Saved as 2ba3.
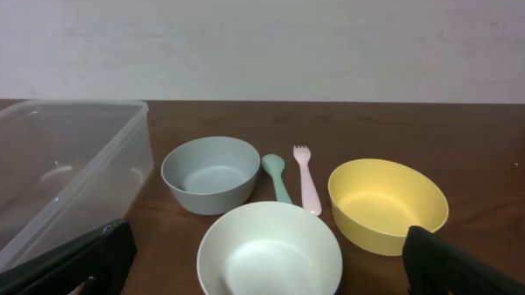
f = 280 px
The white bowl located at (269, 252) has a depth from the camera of 287 mm.
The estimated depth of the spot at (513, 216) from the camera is 322 mm.
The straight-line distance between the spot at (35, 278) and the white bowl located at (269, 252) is 243 mm.
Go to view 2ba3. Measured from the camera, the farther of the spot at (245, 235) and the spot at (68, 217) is the spot at (245, 235).
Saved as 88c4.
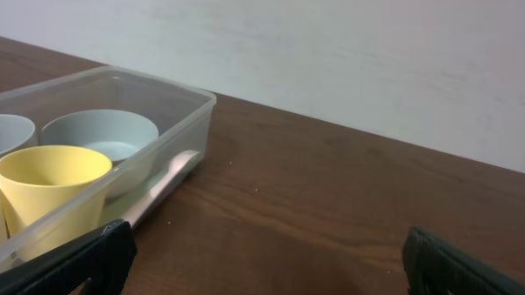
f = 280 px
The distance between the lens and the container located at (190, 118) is 304 mm.
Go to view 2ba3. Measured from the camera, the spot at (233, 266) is 274 mm away.
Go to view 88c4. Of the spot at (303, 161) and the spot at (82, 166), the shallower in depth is the spot at (82, 166).
